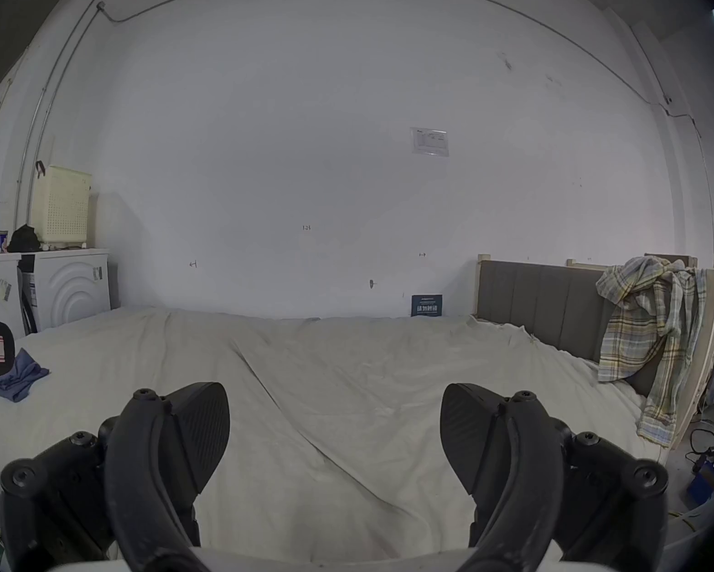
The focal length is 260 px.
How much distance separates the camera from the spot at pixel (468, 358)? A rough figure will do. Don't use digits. Seventy-six centimetres.
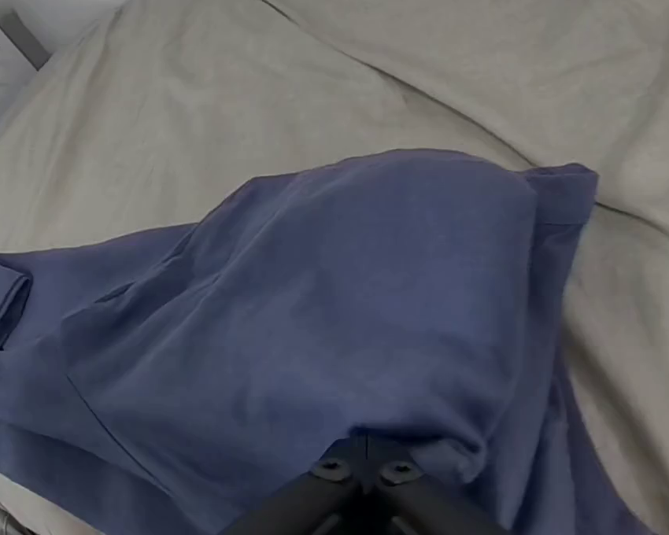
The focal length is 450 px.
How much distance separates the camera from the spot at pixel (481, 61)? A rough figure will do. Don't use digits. Twenty-three centimetres.
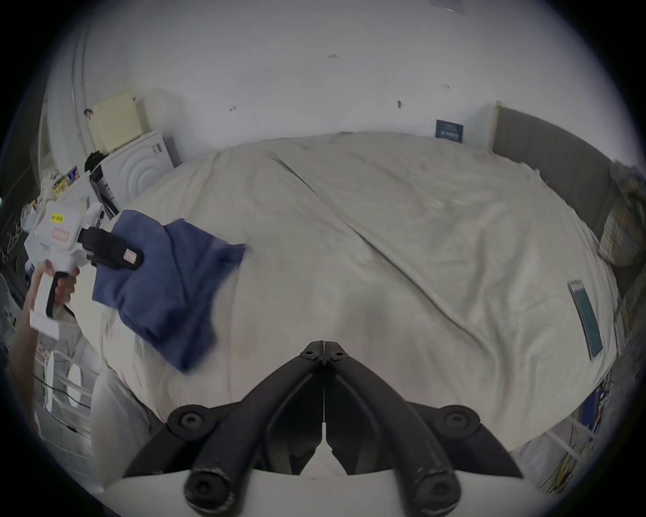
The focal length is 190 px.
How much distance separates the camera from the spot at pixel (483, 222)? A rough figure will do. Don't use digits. Twenty-six centimetres.
